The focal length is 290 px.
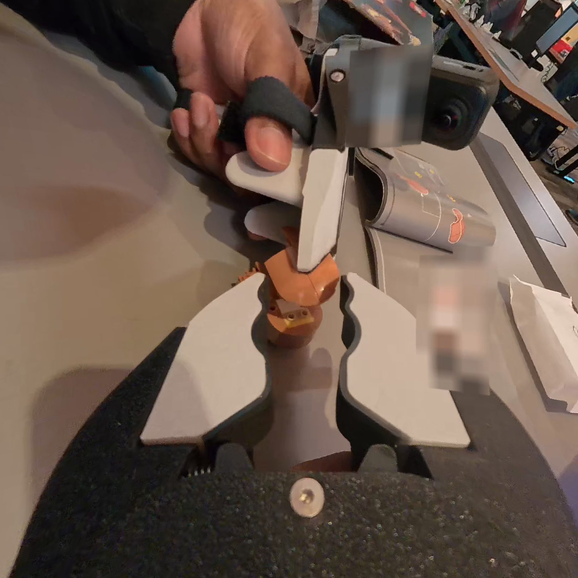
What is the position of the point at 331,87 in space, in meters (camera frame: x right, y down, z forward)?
(0.020, -0.093, 0.136)

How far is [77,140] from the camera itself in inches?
7.73

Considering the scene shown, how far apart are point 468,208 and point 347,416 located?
27.8cm

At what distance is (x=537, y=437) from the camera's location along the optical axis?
209 millimetres

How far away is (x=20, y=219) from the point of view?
0.521 ft

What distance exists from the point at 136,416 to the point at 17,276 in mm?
126

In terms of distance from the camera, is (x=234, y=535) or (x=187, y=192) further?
(x=187, y=192)

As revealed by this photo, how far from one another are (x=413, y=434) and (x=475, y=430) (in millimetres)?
14

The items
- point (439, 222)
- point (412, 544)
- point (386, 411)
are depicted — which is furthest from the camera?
point (439, 222)

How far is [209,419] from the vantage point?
0.066 meters

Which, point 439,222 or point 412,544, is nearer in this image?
point 412,544

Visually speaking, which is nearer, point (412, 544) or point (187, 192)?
point (412, 544)

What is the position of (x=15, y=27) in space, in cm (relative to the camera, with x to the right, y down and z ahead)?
(-19.4, -18.6, 22.5)

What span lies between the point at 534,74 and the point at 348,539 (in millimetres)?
3723

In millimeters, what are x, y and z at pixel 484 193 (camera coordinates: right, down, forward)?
(278, -134, 396)

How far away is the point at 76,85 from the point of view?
0.220 meters

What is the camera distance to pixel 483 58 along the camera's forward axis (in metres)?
2.101

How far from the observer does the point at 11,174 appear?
0.556 ft

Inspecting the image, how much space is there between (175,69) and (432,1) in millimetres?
3817

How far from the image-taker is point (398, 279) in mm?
232

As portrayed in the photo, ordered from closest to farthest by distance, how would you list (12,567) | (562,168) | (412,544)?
(412,544), (12,567), (562,168)

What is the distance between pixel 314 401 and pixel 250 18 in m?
0.207

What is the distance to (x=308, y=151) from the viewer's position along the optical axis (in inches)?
5.76
